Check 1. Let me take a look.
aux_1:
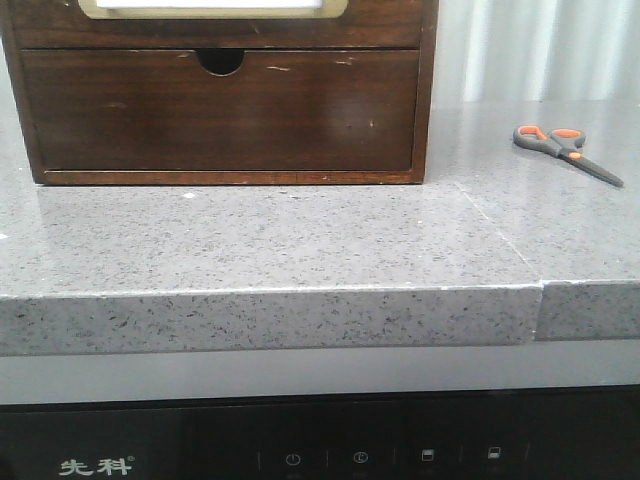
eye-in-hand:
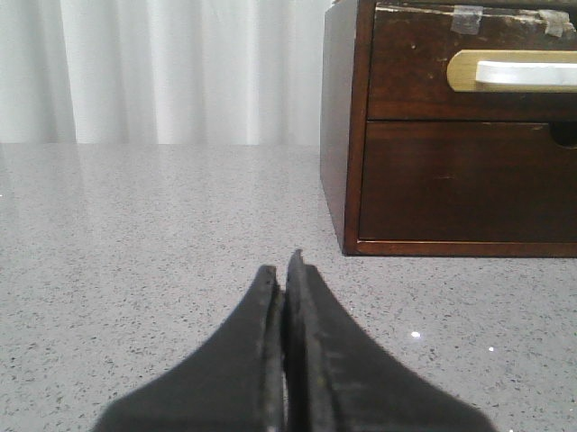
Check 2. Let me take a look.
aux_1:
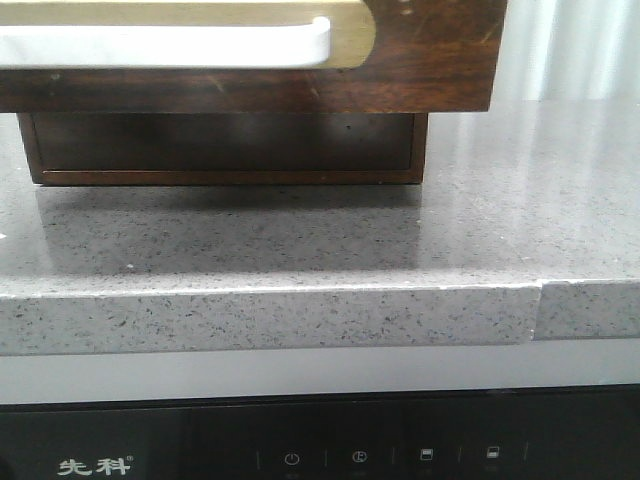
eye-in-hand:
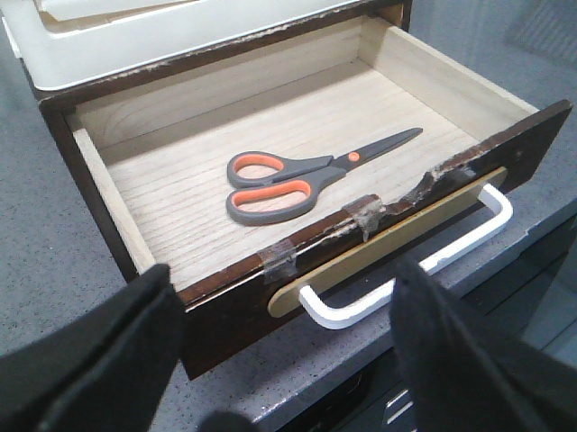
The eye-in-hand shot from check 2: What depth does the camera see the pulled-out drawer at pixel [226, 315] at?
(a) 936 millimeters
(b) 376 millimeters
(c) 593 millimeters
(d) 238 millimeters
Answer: (d)
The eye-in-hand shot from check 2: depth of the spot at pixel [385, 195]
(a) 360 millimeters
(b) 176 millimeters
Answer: (a)
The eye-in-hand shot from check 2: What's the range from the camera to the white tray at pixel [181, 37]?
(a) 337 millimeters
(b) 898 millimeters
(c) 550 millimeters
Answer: (a)
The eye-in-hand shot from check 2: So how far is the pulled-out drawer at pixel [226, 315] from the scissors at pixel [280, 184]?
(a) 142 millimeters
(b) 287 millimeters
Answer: (a)
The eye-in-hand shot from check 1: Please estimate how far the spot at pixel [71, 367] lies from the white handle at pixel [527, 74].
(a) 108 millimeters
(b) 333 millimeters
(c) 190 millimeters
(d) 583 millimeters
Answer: (b)
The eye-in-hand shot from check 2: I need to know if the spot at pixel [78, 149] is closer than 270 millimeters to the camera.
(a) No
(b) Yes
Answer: (a)
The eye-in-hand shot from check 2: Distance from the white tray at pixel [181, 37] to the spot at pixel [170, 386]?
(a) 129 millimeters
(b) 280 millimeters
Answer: (b)
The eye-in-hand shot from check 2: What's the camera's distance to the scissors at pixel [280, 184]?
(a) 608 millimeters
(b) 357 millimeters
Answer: (b)
